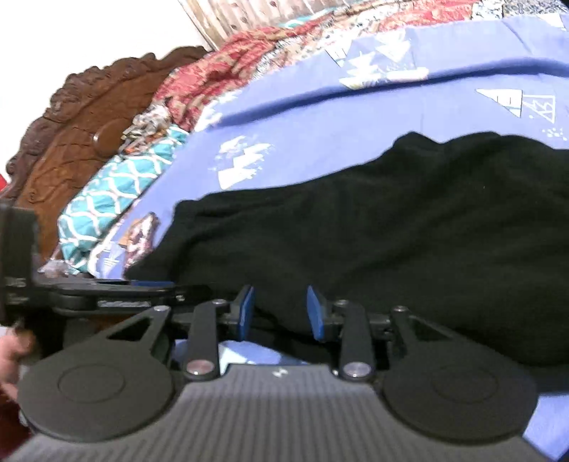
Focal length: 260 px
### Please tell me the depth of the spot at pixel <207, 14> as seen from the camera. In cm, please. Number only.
115.7

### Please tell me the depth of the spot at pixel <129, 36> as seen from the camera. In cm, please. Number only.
95.5

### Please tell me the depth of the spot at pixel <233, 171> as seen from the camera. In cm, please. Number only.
47.6

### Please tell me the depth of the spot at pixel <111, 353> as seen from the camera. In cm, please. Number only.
5.3

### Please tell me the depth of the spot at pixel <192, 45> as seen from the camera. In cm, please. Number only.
125.9

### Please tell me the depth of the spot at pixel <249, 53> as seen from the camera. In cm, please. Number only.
82.6

